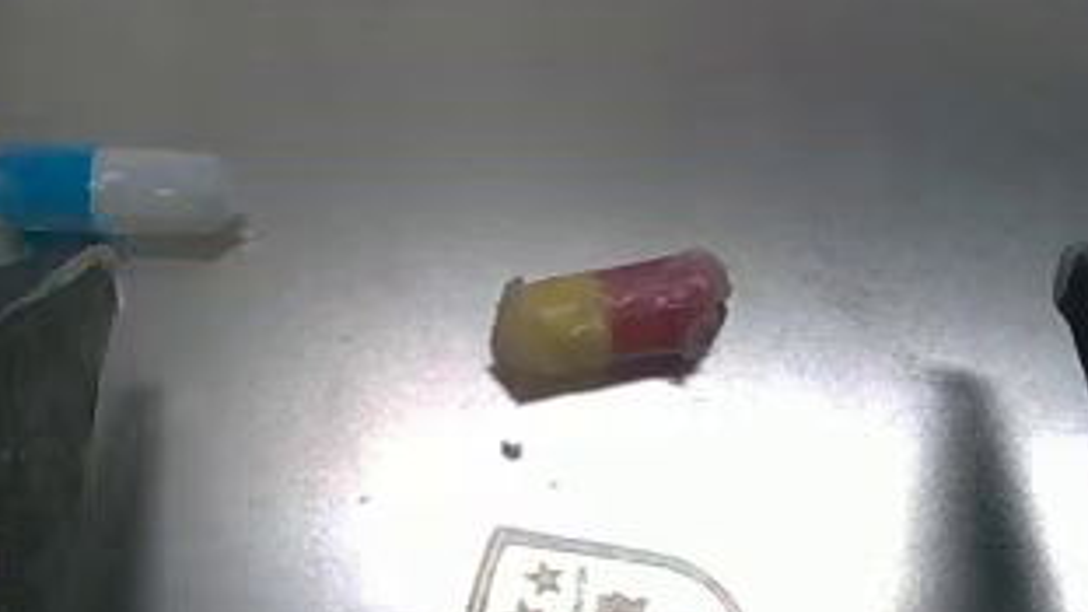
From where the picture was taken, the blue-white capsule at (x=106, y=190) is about 12 centimetres away.
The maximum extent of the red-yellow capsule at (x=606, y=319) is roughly 2 centimetres.
